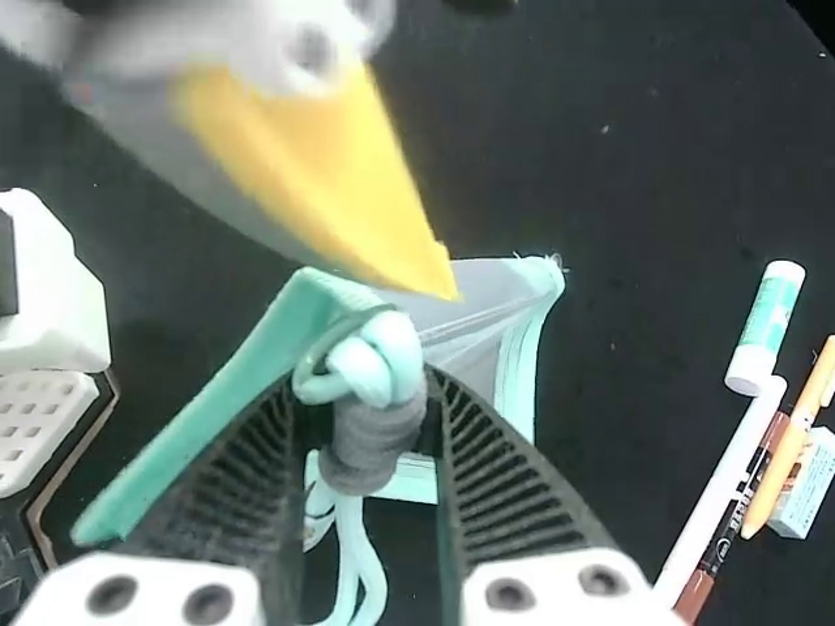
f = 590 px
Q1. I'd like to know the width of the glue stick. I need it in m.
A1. 0.021 m

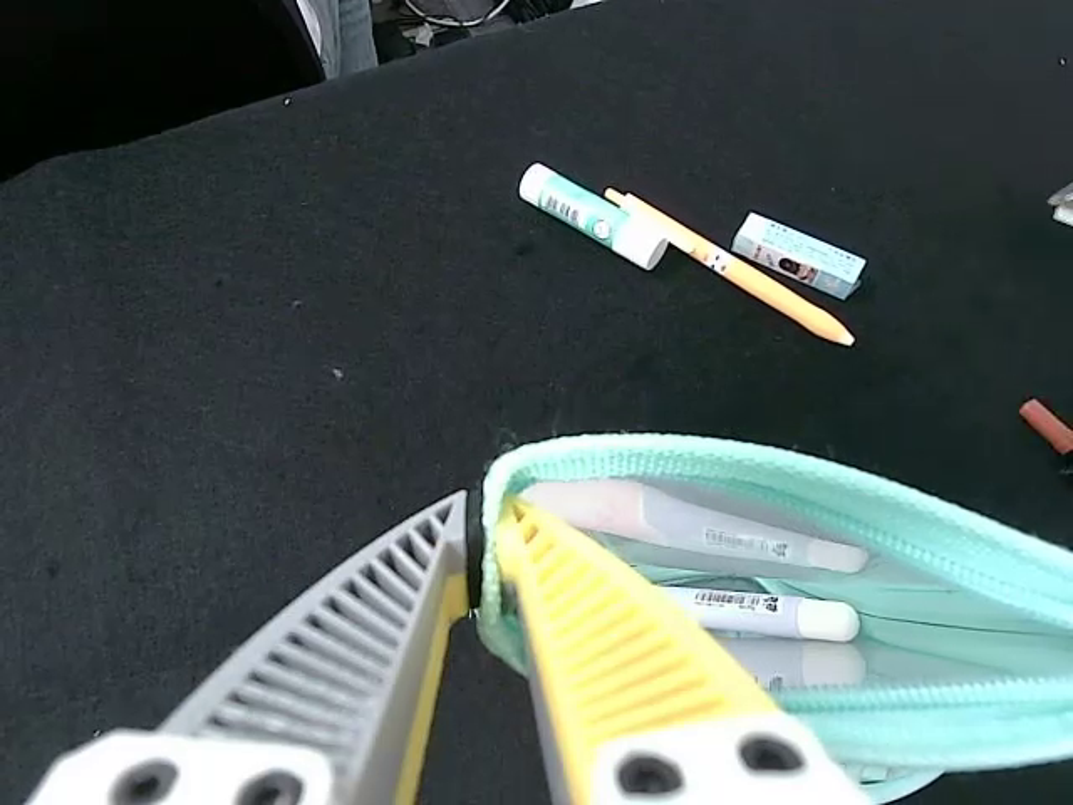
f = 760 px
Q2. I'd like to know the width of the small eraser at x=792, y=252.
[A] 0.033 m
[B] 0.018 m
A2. [B] 0.018 m

